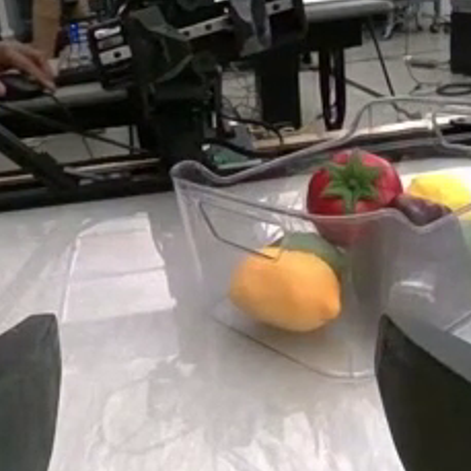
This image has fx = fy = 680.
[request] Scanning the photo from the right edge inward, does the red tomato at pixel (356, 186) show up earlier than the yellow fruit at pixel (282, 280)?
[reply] Yes.
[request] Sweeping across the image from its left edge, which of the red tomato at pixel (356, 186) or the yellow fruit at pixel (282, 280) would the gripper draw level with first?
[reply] The yellow fruit.
